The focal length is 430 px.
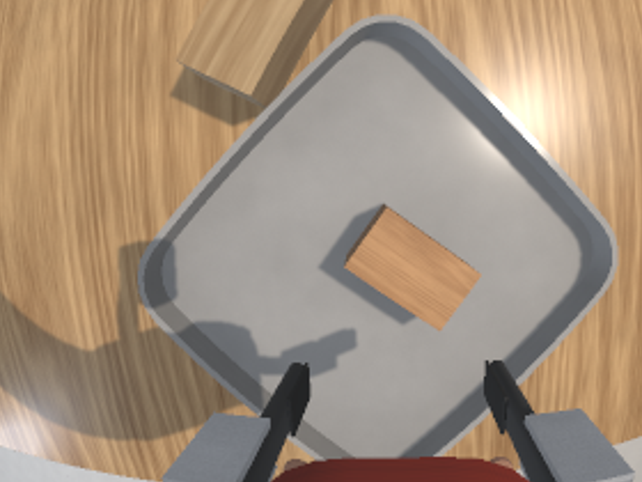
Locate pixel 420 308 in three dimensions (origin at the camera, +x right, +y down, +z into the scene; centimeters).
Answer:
(5.3, 3.7, 22.5)

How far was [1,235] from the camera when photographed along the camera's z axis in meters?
0.295

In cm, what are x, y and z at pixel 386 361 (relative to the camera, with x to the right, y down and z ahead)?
(4.1, 7.9, 27.2)

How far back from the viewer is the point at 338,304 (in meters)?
0.270

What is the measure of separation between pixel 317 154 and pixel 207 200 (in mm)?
76

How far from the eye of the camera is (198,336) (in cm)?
27.4

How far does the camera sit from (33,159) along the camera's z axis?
283 millimetres

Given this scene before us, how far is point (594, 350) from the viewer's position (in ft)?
0.857

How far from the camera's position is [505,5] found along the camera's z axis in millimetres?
235

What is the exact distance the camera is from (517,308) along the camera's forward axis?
0.260 meters

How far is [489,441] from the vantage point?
0.278 m
